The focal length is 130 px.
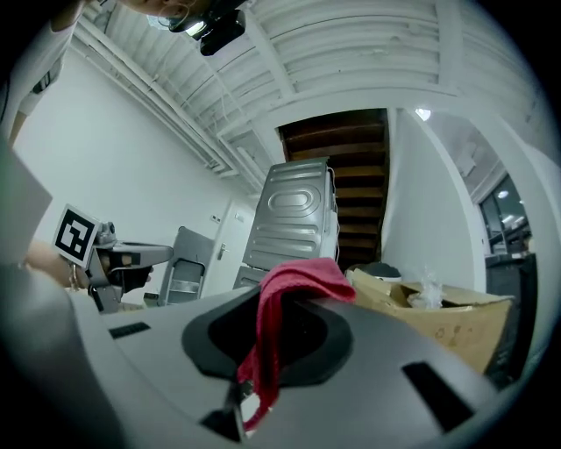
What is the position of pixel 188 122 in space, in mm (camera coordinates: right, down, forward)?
(-1077, -1292, 1276)

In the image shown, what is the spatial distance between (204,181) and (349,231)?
252.3 cm

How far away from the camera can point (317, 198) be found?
2.526 ft

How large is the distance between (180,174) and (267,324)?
2.30 meters

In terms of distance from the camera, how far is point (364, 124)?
42.28 inches

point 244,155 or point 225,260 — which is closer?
point 244,155

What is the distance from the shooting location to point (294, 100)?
40.06 inches

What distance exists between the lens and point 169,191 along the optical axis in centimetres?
159.0

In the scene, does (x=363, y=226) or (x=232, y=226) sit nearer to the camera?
(x=363, y=226)

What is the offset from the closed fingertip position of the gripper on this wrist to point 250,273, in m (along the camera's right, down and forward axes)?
(-0.132, 0.250, 0.660)

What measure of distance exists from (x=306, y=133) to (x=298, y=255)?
4.803 ft

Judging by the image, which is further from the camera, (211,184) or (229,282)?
(229,282)

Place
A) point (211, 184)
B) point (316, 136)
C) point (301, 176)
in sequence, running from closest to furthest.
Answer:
1. point (301, 176)
2. point (316, 136)
3. point (211, 184)

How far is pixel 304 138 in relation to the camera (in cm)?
143.9

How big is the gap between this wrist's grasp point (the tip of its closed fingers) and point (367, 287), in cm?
61.5

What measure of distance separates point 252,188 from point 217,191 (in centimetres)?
75.7

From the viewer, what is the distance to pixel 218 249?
7.713ft

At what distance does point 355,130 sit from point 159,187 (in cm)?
255.0

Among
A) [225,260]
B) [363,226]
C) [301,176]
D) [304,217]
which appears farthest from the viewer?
[225,260]

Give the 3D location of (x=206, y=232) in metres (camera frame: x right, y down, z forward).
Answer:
(-1.152, 0.167, 2.145)

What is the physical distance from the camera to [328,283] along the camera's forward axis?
90mm

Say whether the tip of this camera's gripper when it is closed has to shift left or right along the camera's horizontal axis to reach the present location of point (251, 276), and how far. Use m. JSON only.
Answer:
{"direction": "left", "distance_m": 0.124}

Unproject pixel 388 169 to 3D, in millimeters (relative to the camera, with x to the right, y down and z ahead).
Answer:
(1328, -615, 1173)

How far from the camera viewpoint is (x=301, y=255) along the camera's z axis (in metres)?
0.67

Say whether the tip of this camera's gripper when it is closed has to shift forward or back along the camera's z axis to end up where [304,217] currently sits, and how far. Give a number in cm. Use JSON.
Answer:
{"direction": "forward", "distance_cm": 65.1}

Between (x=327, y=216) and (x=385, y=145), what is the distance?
1299mm

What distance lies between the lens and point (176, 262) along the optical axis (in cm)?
148.9
